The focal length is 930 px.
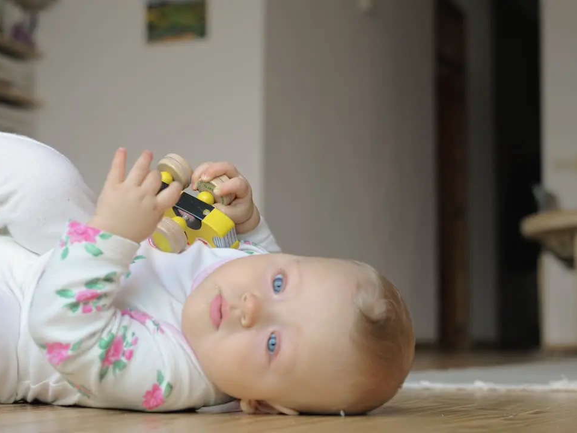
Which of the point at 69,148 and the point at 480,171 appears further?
the point at 480,171

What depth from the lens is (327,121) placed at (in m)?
4.34

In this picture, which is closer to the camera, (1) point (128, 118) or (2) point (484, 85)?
(1) point (128, 118)

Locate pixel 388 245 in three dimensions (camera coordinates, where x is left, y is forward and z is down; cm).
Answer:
(-55, 509, 16)

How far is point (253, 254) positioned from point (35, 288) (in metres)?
0.26

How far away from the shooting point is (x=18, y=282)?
1.13m

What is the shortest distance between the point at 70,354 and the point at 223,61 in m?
2.94

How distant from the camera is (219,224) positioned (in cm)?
123

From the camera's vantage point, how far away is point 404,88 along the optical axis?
5459mm

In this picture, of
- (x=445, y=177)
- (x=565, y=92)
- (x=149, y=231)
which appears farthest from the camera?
(x=445, y=177)

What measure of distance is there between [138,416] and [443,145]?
19.5 feet

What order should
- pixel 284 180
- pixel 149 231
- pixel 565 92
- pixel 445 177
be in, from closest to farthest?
pixel 149 231 < pixel 284 180 < pixel 565 92 < pixel 445 177

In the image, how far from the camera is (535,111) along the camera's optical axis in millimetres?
7942

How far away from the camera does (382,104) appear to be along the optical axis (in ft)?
16.7

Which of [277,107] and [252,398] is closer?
[252,398]

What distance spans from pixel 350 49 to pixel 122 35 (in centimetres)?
119

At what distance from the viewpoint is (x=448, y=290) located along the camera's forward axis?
6857 millimetres

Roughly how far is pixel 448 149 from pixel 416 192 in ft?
3.94

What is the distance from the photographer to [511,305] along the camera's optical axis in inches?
320

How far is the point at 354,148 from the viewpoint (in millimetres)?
4655

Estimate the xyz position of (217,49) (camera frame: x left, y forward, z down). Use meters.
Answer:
(0.29, 3.84, -0.69)

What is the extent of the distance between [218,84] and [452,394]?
243cm

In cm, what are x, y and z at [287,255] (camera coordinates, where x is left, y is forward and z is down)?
(0, 111, 5)
